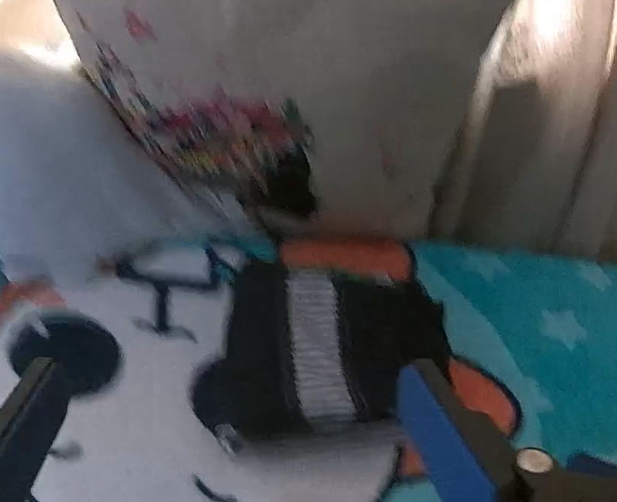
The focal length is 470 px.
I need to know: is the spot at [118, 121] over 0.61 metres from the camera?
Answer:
No.
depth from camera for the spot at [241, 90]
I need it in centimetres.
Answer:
~32.2 centimetres.
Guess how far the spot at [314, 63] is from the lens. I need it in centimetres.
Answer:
~30.6 centimetres.
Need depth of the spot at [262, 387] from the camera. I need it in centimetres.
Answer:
~29.3 centimetres.
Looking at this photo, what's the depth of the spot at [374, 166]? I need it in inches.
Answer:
~15.1 inches.
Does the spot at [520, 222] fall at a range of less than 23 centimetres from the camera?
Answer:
No.
